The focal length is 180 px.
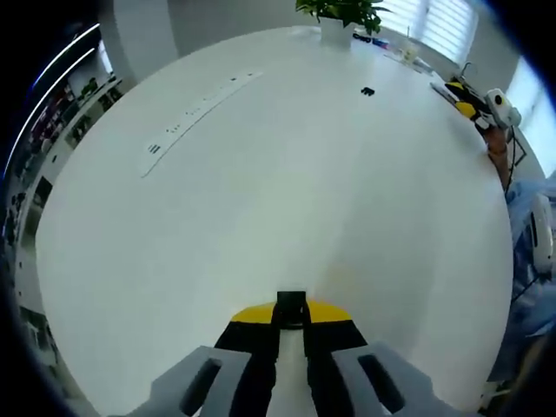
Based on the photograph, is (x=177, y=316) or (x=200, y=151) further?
(x=200, y=151)

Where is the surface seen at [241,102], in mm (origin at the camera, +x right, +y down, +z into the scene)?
(-66, -167, 225)

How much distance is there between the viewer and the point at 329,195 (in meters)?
0.158

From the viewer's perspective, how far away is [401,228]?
144 mm

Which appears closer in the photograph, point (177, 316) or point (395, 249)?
point (177, 316)

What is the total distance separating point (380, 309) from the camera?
11.6 cm

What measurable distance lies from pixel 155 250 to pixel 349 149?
221 mm

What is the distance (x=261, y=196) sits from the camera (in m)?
0.157

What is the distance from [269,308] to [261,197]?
3.67 inches

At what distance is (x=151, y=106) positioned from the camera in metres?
0.255

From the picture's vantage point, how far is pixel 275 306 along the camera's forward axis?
10.1cm

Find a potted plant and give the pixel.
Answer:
(340, 20)

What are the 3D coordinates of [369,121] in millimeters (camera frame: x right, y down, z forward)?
(115, -132, 209)

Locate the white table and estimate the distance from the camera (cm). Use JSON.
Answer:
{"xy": [260, 199], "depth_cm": 15.6}

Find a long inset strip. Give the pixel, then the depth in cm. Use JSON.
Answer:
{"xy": [197, 109], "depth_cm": 22.5}

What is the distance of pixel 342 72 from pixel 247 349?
0.456 meters

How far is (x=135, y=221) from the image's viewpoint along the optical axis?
0.147 m

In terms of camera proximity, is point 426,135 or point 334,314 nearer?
point 334,314

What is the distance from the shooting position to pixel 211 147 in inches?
7.28

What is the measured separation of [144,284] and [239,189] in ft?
0.417
